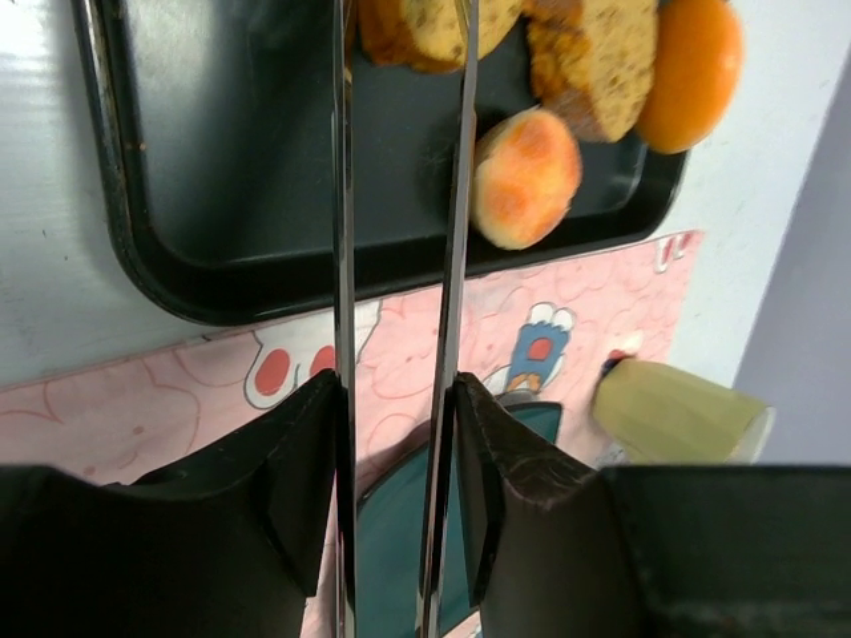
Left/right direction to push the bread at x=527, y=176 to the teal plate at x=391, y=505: left.
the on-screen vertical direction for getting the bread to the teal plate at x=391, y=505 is down
